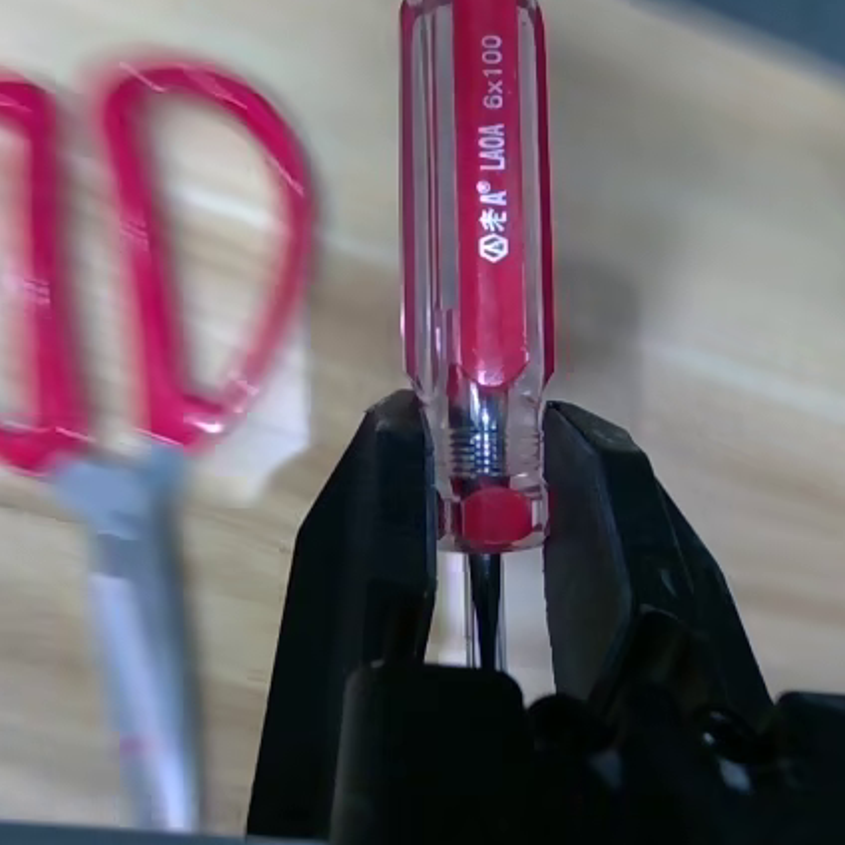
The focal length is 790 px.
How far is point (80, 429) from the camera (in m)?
0.160
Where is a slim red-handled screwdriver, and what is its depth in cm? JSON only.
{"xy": [477, 262], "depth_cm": 11.7}
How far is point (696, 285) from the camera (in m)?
0.191
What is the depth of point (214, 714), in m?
0.151
